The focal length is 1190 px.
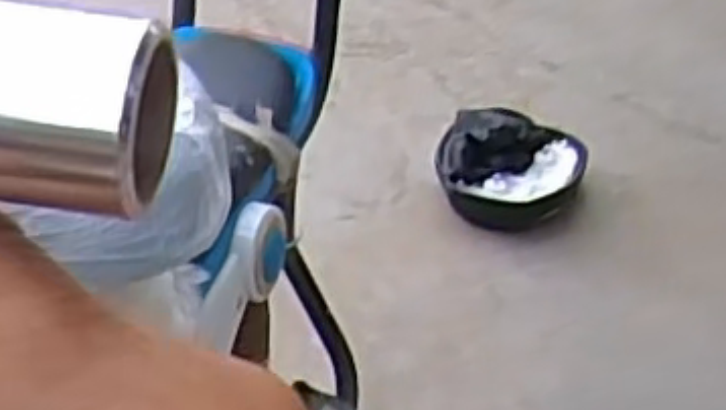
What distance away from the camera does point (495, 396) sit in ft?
4.775

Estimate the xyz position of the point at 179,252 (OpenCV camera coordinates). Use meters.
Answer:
(-0.103, 0.027, 0.666)

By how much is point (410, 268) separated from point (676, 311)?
374 mm

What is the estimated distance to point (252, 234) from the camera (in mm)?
901

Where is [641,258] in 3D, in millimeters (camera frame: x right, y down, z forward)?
(390, 75, 1675)

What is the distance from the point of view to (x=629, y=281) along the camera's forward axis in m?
1.627

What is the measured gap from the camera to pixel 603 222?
1.746m

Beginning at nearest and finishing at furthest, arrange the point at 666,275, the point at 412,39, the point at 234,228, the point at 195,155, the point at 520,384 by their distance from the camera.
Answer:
the point at 195,155 < the point at 234,228 < the point at 520,384 < the point at 666,275 < the point at 412,39

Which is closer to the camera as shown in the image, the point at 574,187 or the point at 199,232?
the point at 199,232

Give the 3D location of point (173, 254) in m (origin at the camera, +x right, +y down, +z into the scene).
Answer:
(-0.107, 0.028, 0.665)

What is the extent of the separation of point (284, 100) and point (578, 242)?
83.1cm

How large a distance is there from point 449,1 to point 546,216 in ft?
2.430

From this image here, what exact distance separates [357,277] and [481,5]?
0.826 meters

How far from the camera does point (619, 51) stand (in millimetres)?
2165

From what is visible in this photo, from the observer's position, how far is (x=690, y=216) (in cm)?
177.3

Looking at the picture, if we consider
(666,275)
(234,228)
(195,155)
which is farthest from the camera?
(666,275)

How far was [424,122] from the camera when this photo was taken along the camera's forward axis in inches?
77.87

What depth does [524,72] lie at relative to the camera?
213.3 cm

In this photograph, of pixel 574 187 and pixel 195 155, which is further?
pixel 574 187

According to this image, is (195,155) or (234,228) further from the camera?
(234,228)

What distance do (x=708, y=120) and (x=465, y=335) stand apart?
2.186 feet

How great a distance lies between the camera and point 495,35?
2.196m

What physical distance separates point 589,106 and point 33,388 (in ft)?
6.516
